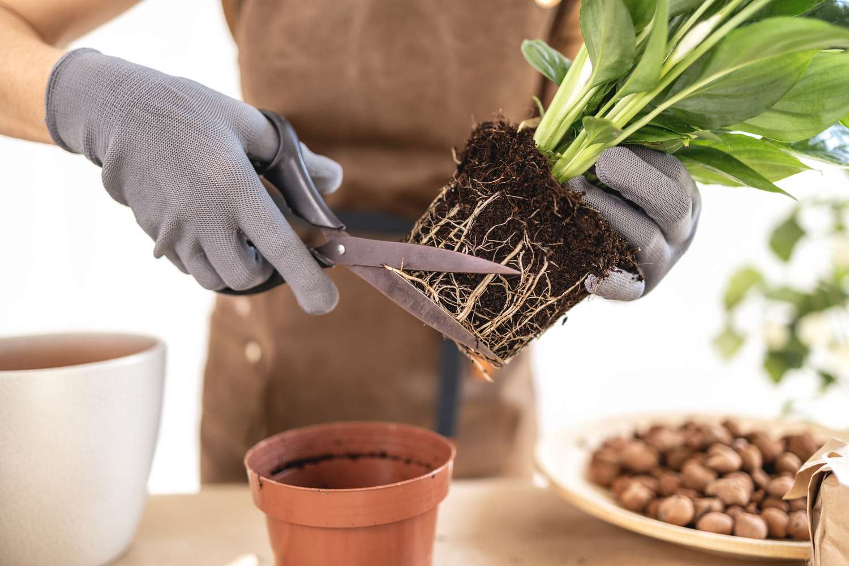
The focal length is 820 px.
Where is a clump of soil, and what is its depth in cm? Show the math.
Location: (514, 237)
Opposite edges: (488, 123), (534, 337)
Apparent span = √((534 - 488)² + (337 - 123)²) = 219 px
Actual span ≈ 12.5 cm
Depth = focal length × actual span / apparent span = 820 × 12.5 / 219 = 46.8 cm
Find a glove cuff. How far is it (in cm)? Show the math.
Location: (89, 99)
Opposite edges: (66, 150), (110, 57)
Apparent span = √((110 - 66)² + (150 - 57)²) = 103 px
Actual span ≈ 6.1 cm
Depth = focal length × actual span / apparent span = 820 × 6.1 / 103 = 48.6 cm
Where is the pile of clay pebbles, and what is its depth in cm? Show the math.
Location: (710, 479)
Opposite edges: (591, 462), (806, 499)
Apparent span = √((806 - 591)² + (499 - 462)²) = 218 px
Actual span ≈ 15.1 cm
Depth = focal length × actual span / apparent span = 820 × 15.1 / 218 = 56.8 cm
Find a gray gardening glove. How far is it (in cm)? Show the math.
Location: (188, 171)
Opposite edges: (59, 62), (336, 299)
Apparent span = √((336 - 59)² + (299 - 62)²) = 365 px
Actual span ≈ 21.9 cm
Depth = focal length × actual span / apparent span = 820 × 21.9 / 365 = 49.2 cm
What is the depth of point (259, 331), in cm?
74.3
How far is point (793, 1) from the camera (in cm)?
42.5
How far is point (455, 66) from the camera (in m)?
0.705
